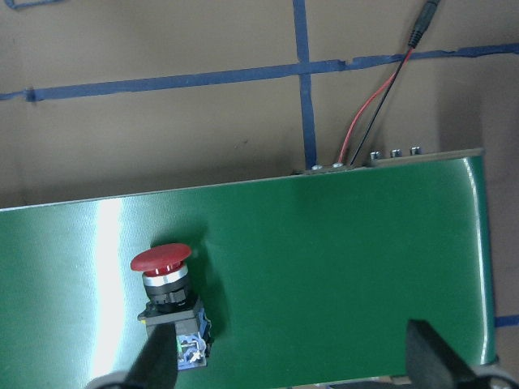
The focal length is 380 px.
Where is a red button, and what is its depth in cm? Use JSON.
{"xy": [163, 259], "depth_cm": 24.5}
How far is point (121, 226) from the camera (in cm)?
26.4
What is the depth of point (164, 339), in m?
0.13
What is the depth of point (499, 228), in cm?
33.2
